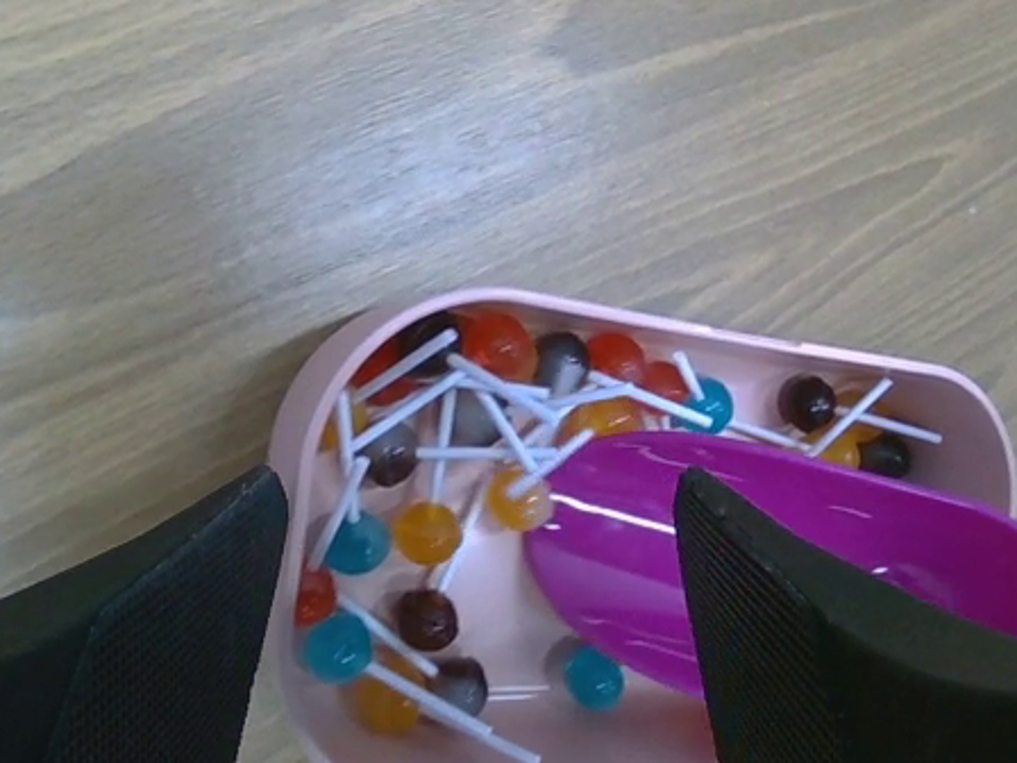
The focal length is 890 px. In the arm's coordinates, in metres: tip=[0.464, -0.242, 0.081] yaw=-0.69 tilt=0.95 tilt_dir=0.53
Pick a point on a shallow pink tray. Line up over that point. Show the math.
Shallow pink tray: pixel (650, 748)
Spot straight below the gripper: (394, 461)
Error right in the picture ≈ 0.061 m
Error up in the picture ≈ -0.070 m
Picture right, in the arm's axes = (cos(yaw), sin(yaw)) = (cos(-0.69), sin(-0.69)) = (0.771, -0.637)
Picture up, in the arm's axes = (-sin(yaw), cos(yaw)) = (0.637, 0.771)
Move = error right × picture right + error up × picture up = 0.061 × (0.771, -0.637) + (-0.070) × (0.637, 0.771) = (0.002, -0.093) m
Goal = tip + move = (0.464, -0.242) + (0.002, -0.093) = (0.466, -0.335) m
Distance to move = √(0.002² + (-0.093)²) = 0.093 m
Lined up before the move (within 0.02 m)? 0.093 ≥ 0.02, so no
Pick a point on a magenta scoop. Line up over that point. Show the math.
Magenta scoop: pixel (604, 557)
Spot straight below the gripper: (394, 461)
Error right in the picture ≈ 0.052 m
Error up in the picture ≈ -0.025 m
Picture right, in the arm's axes = (cos(yaw), sin(yaw)) = (cos(-0.69), sin(-0.69)) = (0.771, -0.637)
Picture up, in the arm's axes = (-sin(yaw), cos(yaw)) = (0.637, 0.771)
Move = error right × picture right + error up × picture up = 0.052 × (0.771, -0.637) + (-0.025) × (0.637, 0.771) = (0.024, -0.052) m
Goal = tip + move = (0.464, -0.242) + (0.024, -0.052) = (0.488, -0.294) m
Distance to move = √(0.024² + (-0.052)²) = 0.057 m
Lined up before the move (within 0.02 m)? 0.057 ≥ 0.02, so no
